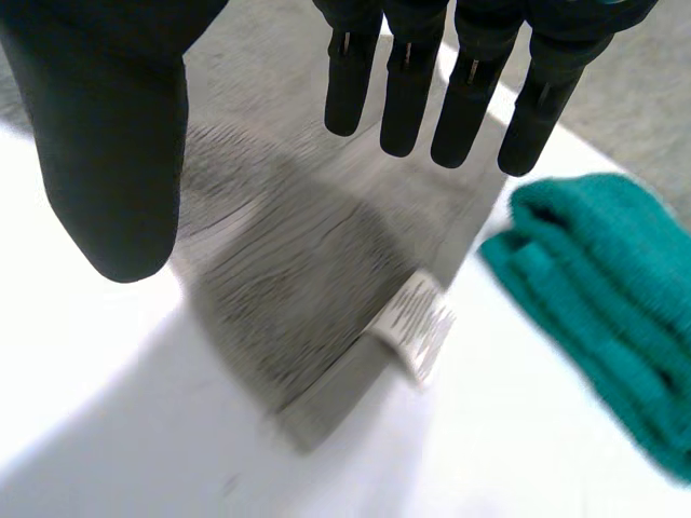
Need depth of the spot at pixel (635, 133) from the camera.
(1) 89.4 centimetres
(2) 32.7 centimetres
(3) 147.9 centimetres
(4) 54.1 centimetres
4
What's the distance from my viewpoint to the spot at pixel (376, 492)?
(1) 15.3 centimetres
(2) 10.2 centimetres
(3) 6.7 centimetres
1
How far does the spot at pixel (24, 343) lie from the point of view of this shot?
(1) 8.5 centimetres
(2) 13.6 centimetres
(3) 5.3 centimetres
2
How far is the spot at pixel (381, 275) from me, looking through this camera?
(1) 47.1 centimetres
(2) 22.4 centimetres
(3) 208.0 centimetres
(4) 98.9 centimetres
2
